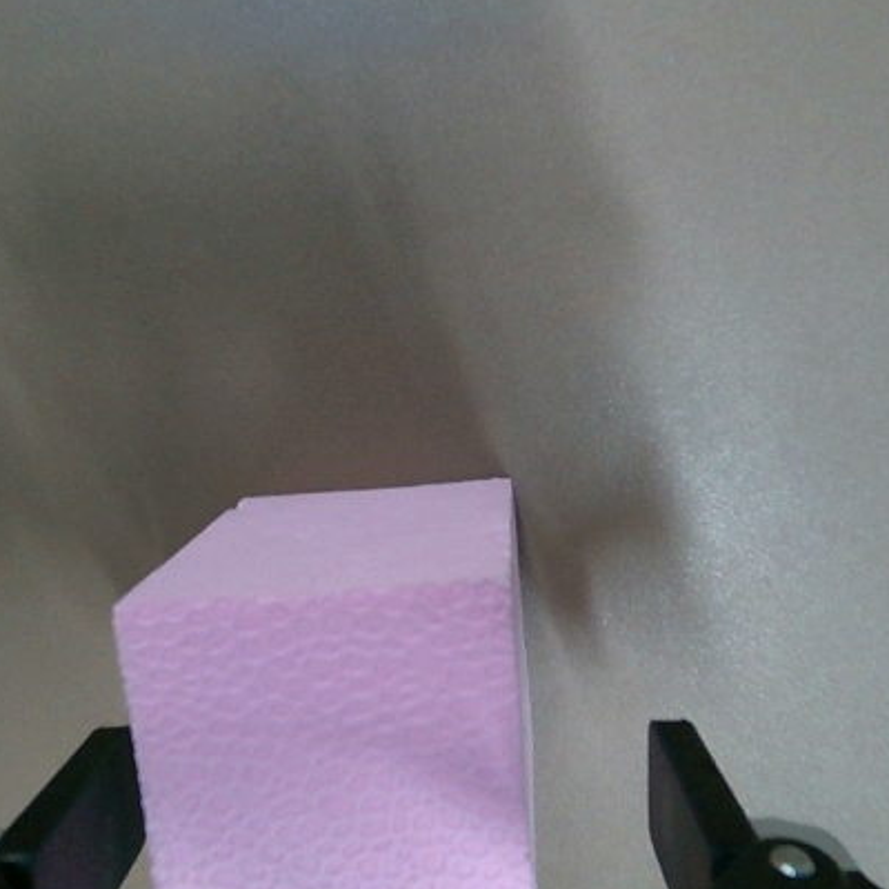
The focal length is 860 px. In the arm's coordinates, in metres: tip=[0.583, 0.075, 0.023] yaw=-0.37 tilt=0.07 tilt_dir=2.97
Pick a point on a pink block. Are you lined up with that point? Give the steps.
Pink block: pixel (336, 721)
Spot straight below the gripper: (397, 734)
Error right in the picture ~ -0.004 m
Error up in the picture ~ 0.021 m
Picture right, in the arm's axes = (cos(yaw), sin(yaw)) = (cos(-0.37), sin(-0.37)) = (0.932, -0.362)
Picture up, in the arm's axes = (-sin(yaw), cos(yaw)) = (0.362, 0.932)
Move = error right * picture right + error up * picture up = -0.004 * (0.932, -0.362) + 0.021 * (0.362, 0.932) = (0.004, 0.021) m
New position = tip + move = (0.583, 0.075) + (0.004, 0.021) = (0.587, 0.096) m
Distance to move = sqrt(0.004**2 + 0.021**2) = 0.021 m
Lined up (within 0.02 m)? 0.021 >= 0.02, so no
